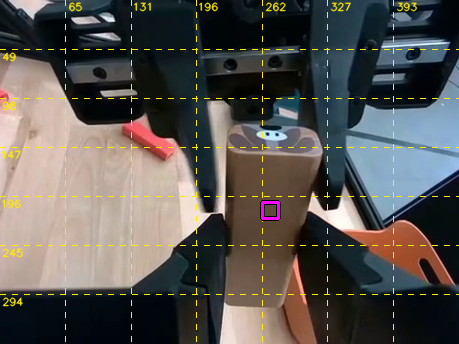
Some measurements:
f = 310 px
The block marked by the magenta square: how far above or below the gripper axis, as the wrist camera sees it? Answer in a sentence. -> Measured in the wrist cam image, the block marked by the magenta square's vertical distance from the end effector's aim line is 1.3 centimeters up.
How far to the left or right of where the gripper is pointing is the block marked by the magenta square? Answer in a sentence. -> The sideways correction needed to align the end effector with the block marked by the magenta square is 0.2 centimeters right.
